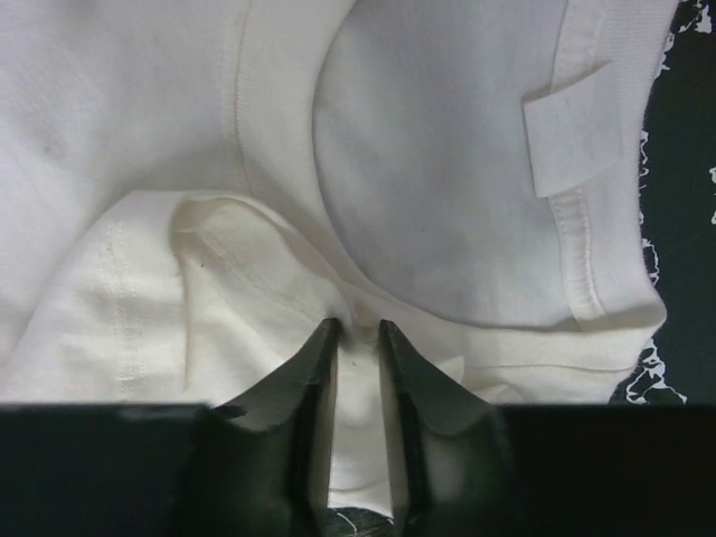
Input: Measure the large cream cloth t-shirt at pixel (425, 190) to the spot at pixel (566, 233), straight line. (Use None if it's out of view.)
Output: 5.2 cm.
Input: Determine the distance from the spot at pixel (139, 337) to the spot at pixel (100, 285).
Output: 2.3 cm.
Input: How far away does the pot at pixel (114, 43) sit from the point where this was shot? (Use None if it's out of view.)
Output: None
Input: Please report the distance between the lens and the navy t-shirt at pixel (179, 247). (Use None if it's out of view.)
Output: None
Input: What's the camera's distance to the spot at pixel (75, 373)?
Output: 14.2 cm.
